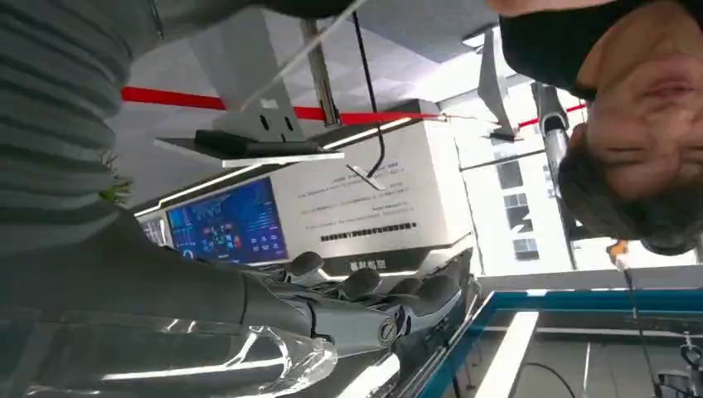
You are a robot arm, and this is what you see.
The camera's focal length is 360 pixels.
The distance from the camera to the spot at pixel <409, 269> is 5.3 metres.
The depth at the spot at pixel <409, 271> is 5.3 metres.
